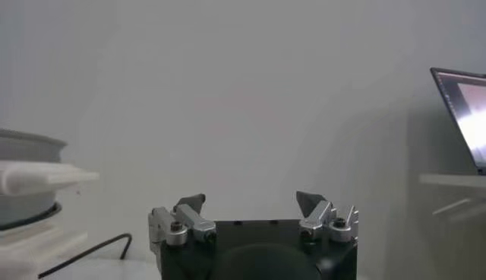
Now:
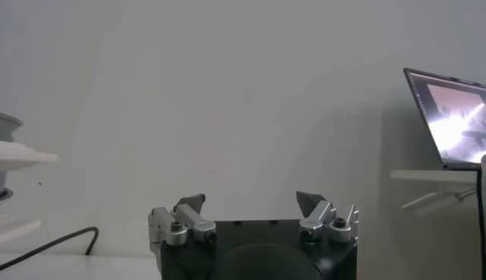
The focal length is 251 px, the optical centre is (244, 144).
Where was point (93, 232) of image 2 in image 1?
[126, 238]
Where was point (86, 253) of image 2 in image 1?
[120, 258]
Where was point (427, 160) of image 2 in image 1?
[460, 164]
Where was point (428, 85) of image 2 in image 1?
[458, 84]
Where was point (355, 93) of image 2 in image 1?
[379, 96]
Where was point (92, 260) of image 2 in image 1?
[126, 264]
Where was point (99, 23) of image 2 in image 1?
[128, 41]
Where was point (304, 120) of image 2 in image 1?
[326, 125]
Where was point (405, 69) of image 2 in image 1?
[431, 69]
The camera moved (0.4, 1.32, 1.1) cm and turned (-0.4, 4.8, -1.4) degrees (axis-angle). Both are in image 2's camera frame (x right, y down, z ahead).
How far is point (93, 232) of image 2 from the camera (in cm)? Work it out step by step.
In image 1: (126, 238)
Lens distortion: small
With the camera's turn undone = (126, 238) rotated by (0.4, -4.8, 1.4) degrees = (97, 237)
Shift in y = 237 - 232 = 5 px, too small to triangulate
Depth by eye ~ 49.3 cm
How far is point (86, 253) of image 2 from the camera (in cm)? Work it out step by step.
In image 1: (120, 258)
Lens distortion: small
With the camera's turn undone = (120, 258) rotated by (0.4, -4.8, 1.4) degrees = (90, 258)
Shift in y = 258 - 253 = 5 px, too small to triangulate
Depth by eye ~ 48.6 cm
